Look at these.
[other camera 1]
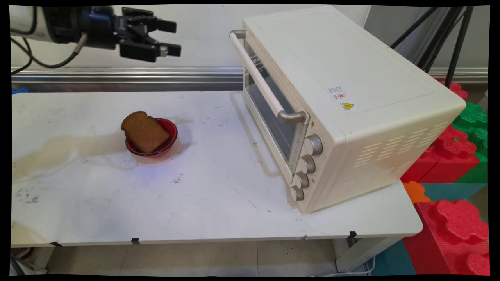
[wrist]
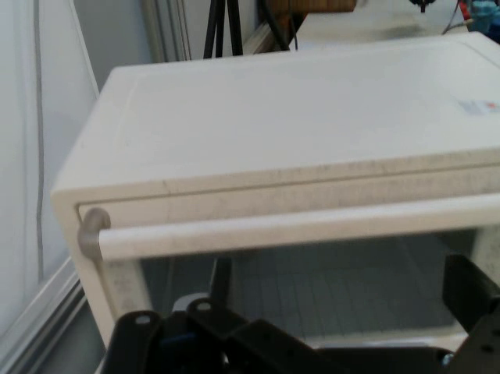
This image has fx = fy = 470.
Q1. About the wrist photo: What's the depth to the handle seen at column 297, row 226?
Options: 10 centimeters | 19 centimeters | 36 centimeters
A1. 36 centimeters

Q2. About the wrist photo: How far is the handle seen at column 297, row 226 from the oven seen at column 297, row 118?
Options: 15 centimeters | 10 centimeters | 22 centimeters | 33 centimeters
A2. 15 centimeters

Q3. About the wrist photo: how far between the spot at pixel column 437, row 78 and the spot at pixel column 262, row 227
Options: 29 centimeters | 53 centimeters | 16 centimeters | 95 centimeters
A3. 29 centimeters

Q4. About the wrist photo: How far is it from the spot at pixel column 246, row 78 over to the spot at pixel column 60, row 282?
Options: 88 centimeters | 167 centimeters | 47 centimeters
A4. 47 centimeters

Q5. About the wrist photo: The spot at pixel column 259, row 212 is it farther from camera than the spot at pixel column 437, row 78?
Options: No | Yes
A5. No

